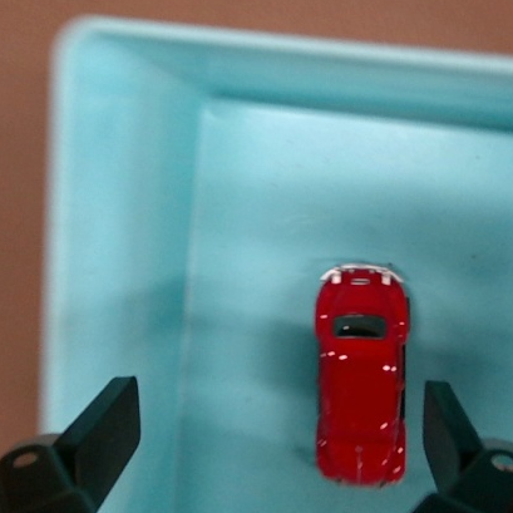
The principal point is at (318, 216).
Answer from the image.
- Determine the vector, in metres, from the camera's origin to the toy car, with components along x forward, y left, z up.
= (0.225, -0.021, -0.041)
